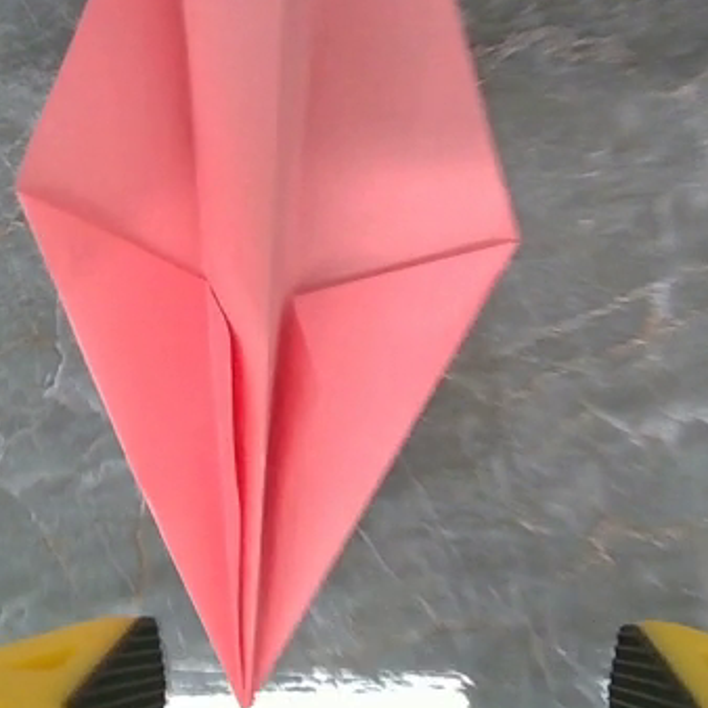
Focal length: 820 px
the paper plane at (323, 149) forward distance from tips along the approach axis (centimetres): 11.0
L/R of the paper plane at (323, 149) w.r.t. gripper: left
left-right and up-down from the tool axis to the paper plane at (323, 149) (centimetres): left: 1.4, then up: 3.3
